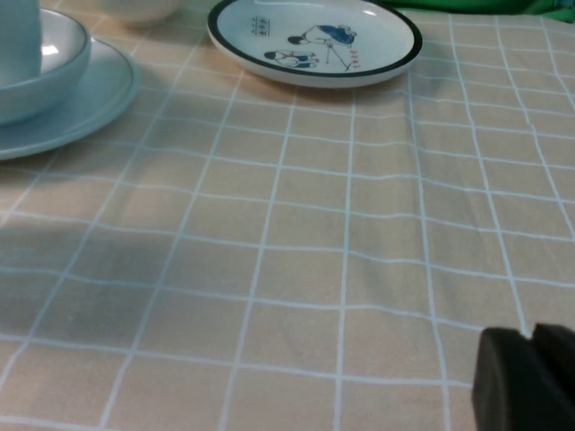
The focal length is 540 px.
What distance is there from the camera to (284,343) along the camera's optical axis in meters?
0.26

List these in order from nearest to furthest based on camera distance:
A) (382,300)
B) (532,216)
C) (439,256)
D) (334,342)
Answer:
(334,342)
(382,300)
(439,256)
(532,216)

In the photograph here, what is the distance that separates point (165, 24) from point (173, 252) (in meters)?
0.30

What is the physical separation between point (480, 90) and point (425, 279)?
238mm

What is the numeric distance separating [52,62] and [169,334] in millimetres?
253

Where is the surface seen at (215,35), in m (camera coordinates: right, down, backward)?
(-0.060, -0.152, -0.466)

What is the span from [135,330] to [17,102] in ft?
0.55

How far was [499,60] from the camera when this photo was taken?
0.51m

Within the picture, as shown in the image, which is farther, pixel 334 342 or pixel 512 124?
pixel 512 124

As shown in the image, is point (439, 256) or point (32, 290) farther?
point (439, 256)

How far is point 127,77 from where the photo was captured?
406mm

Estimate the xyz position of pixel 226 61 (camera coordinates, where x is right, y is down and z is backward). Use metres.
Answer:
(-0.052, -0.133, -0.476)

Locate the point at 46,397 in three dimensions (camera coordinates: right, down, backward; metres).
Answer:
(-0.102, 0.078, -0.239)

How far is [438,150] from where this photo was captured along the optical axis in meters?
0.39

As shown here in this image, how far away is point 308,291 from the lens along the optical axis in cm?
28.8

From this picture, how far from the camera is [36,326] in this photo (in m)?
0.27

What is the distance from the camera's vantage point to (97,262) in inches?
11.71

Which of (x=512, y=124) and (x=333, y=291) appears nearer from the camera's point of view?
(x=333, y=291)

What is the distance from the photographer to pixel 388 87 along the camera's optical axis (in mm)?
459

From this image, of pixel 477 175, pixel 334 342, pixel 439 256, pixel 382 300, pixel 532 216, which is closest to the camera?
pixel 334 342

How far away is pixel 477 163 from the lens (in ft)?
1.26

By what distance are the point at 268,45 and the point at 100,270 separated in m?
0.28

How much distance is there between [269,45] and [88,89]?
168 millimetres
